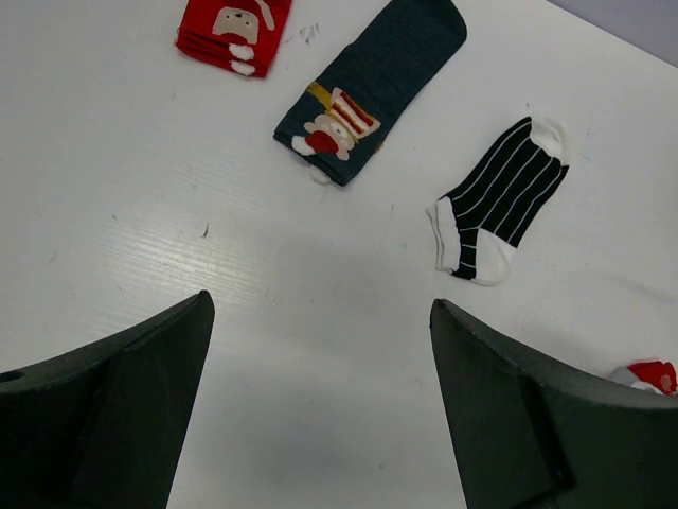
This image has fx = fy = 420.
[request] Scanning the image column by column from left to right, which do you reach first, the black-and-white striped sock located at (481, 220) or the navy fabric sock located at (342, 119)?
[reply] the navy fabric sock
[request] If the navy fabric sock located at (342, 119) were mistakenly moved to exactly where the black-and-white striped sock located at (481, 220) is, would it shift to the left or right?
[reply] right
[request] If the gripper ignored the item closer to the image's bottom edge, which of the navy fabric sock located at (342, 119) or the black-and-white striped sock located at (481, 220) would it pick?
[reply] the navy fabric sock
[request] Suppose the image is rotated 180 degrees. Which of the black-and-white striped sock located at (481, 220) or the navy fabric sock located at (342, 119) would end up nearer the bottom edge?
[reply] the navy fabric sock
